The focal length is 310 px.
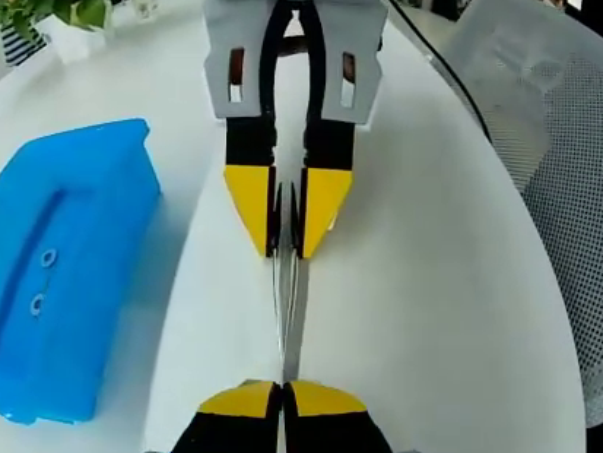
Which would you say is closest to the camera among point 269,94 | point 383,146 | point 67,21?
point 269,94

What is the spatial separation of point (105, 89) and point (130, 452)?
39.8 centimetres

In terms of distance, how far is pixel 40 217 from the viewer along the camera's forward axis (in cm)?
17.1

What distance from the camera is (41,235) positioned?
164mm

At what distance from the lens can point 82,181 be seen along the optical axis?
185 millimetres

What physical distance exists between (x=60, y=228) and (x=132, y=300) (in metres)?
0.09

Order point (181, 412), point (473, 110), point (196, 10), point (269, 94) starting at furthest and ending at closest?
1. point (196, 10)
2. point (473, 110)
3. point (269, 94)
4. point (181, 412)

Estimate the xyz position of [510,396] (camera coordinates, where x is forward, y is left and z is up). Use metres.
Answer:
(0.110, -0.107, -0.082)

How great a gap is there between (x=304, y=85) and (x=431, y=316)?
24.2 cm

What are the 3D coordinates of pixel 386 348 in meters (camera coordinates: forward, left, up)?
(0.131, -0.040, -0.055)

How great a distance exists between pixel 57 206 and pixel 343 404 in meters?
0.23

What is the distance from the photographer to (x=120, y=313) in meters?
0.14

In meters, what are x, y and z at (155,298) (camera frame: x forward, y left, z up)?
(0.144, 0.075, -0.037)

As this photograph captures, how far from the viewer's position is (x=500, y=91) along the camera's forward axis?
27.5cm

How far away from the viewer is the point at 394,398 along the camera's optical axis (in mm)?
116

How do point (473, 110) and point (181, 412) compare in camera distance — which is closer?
point (181, 412)

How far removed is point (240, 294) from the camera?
0.483 feet

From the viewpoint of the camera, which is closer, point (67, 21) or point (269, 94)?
point (269, 94)

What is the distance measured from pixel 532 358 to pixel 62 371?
0.23 meters

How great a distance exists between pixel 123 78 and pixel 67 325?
14.49 inches

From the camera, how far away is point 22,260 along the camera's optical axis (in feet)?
0.49

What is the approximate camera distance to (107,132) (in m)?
0.16

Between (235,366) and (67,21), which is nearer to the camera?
(235,366)
